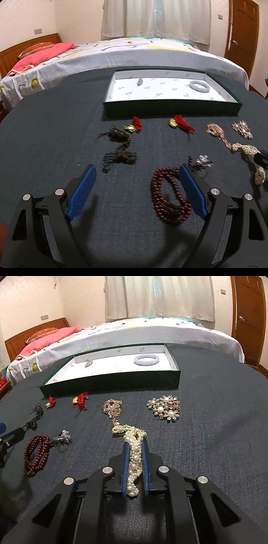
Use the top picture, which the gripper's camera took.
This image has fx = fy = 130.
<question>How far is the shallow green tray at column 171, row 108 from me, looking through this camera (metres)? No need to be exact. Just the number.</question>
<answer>0.23</answer>
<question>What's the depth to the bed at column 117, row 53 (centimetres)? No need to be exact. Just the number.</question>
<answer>54</answer>
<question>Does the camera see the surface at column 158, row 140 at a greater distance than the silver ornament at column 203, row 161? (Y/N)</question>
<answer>Y.</answer>
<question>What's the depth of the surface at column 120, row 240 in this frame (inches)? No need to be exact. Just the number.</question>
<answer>4</answer>
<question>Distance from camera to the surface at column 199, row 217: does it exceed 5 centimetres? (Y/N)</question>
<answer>Y.</answer>
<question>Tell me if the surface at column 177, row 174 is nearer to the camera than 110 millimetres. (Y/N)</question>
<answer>N.</answer>
